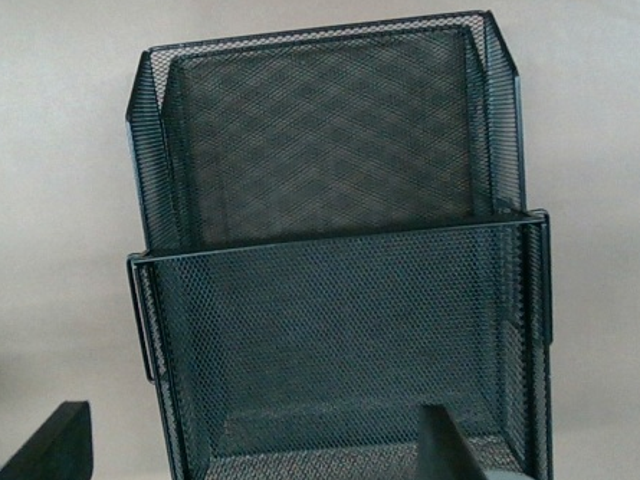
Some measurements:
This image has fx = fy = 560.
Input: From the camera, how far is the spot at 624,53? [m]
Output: 0.451 m
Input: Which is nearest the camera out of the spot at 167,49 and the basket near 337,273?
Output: the spot at 167,49
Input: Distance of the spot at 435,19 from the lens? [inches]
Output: 15.9 in
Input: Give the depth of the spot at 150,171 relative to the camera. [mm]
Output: 370 mm
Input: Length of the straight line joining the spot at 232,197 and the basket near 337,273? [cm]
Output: 11.1 cm
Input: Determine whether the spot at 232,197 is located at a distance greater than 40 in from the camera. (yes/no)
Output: no
